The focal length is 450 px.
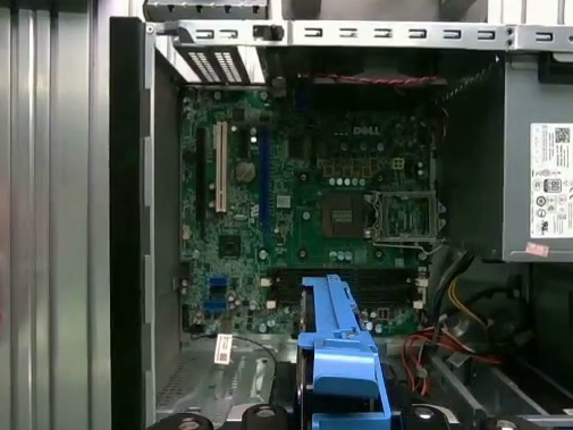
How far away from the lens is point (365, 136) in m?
0.432

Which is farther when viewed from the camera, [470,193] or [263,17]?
[470,193]

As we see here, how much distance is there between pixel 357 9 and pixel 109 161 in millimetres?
296

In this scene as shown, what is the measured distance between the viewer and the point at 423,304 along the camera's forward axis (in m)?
0.433

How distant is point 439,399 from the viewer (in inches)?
15.39

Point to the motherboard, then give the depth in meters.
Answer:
(317, 204), 0.436 meters

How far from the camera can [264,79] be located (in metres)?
0.408

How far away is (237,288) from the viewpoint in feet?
1.445

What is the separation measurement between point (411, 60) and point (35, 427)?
50.1 cm

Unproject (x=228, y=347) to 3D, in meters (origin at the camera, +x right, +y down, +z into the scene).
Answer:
(-0.049, 0.113, 0.384)

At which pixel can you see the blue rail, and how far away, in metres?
[336, 369], 0.120 metres

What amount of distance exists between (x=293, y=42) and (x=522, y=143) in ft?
0.544

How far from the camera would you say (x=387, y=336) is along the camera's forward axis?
1.464 ft

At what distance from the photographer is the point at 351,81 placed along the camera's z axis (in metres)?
0.292

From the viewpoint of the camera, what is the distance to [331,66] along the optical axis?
308 mm

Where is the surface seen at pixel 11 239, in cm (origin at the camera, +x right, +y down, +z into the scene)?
(-27.8, 2.5, 46.4)

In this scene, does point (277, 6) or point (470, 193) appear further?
point (277, 6)

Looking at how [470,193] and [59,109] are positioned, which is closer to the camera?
[470,193]

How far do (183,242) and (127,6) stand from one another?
24.5cm
